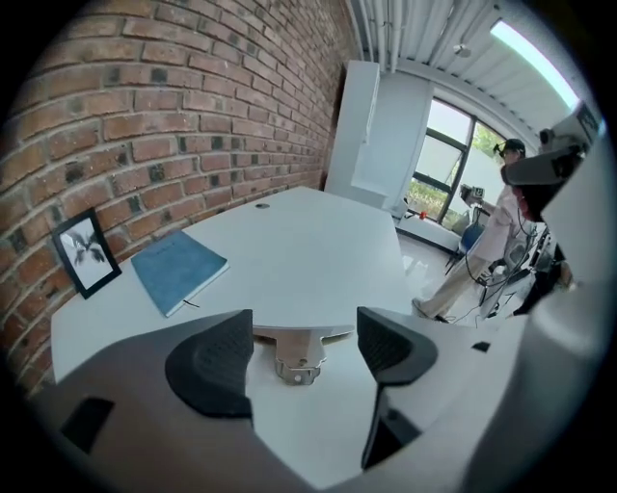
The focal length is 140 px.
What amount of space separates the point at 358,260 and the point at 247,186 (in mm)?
508

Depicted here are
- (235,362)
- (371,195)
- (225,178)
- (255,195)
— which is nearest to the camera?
(235,362)

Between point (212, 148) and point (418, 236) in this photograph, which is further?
point (418, 236)

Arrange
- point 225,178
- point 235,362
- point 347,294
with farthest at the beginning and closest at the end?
1. point 225,178
2. point 347,294
3. point 235,362

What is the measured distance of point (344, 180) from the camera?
1.290 m

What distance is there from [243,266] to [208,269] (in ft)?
0.223

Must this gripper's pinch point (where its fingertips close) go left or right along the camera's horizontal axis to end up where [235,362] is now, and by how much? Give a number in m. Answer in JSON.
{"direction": "left", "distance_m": 0.048}

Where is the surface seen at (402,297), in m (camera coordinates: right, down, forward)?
(0.204, 0.118, 0.272)

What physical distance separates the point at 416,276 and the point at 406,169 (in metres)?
1.753

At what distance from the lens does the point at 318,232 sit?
44.9 centimetres

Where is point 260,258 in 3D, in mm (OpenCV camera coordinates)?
(-104, 34, 309)

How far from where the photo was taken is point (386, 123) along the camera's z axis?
1762mm

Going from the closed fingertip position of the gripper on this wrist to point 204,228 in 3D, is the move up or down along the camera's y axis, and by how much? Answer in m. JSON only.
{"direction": "up", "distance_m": 0.095}

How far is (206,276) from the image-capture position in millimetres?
229

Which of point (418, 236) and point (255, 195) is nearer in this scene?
point (255, 195)

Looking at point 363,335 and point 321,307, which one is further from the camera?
point 321,307

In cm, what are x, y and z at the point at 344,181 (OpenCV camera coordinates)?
(34.5, -58.3, 129.3)

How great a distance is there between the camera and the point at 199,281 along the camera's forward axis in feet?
0.711

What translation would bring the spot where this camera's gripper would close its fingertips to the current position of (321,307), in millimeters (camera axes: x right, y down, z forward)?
(15, 57, 123)

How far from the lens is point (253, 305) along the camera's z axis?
21.5 centimetres

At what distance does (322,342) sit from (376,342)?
6.11 inches

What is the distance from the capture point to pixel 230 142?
39.3cm

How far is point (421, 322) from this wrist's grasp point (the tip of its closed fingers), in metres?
0.075

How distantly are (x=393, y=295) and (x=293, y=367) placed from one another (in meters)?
0.251

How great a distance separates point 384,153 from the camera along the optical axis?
79.64 inches

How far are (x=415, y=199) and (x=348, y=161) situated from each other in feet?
6.899

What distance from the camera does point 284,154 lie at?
69.8 centimetres
